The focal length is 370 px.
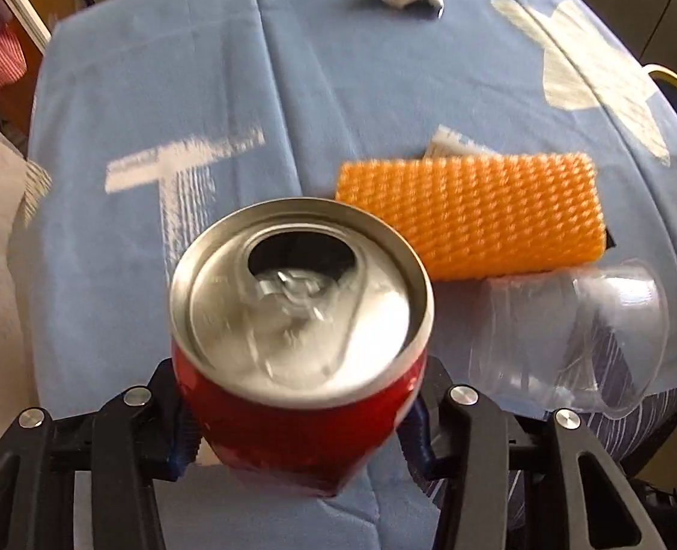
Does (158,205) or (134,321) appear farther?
(158,205)

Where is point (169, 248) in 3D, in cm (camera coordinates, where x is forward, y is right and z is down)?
(20.1, -9.9, -1.4)

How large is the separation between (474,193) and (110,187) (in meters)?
0.23

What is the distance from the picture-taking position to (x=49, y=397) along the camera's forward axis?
0.17 metres

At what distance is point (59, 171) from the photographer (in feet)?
0.72

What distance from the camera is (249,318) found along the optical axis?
0.234ft

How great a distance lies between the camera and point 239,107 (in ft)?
0.76

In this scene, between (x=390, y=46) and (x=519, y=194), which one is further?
(x=390, y=46)

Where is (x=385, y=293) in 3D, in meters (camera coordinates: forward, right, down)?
(0.079, 0.010, 0.004)

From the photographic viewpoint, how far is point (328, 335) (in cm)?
7.1

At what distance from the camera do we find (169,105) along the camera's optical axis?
234mm

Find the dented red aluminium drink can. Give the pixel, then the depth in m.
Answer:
(298,363), 0.067 m

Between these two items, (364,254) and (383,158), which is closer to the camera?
(364,254)

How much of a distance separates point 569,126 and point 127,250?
12.76 inches

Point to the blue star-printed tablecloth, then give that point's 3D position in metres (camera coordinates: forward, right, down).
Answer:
(154, 93), at (0.239, -0.143, -0.142)

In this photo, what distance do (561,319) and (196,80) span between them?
0.986ft

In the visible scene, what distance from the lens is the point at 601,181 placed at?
0.692 feet

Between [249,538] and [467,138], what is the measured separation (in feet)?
0.88

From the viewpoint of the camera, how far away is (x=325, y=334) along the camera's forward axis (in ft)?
0.23
